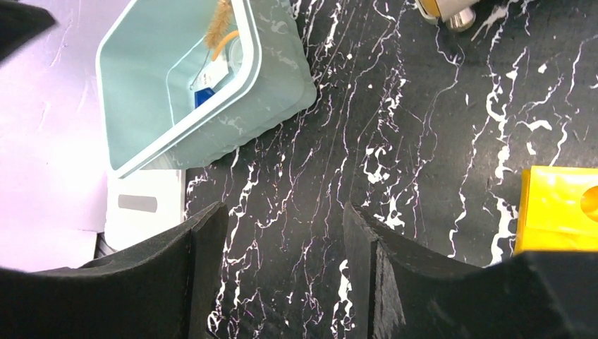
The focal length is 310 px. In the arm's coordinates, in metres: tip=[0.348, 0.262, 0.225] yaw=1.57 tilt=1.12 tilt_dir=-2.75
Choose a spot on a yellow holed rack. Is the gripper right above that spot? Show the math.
Yellow holed rack: pixel (557, 207)
Spot straight below the gripper: (413, 206)
Gap right in the picture ≈ 0.110 m
Gap up in the picture ≈ -0.001 m
Picture right, in the arm's axes = (cos(yaw), sin(yaw)) = (cos(1.57), sin(1.57)) = (0.001, 1.000)
Picture up, in the arm's axes = (-sin(yaw), cos(yaw)) = (-1.000, 0.001)
Move = gap right × picture right + gap up × picture up = 0.110 × (0.001, 1.000) + (-0.001) × (-1.000, 0.001) = (0.001, 0.110) m
New position = tip + move = (0.348, 0.262) + (0.001, 0.110) = (0.349, 0.372) m
Length of the move = √(0.001² + 0.110²) = 0.110 m
Lined up (within 0.02 m)? 0.110 ≥ 0.02, so no
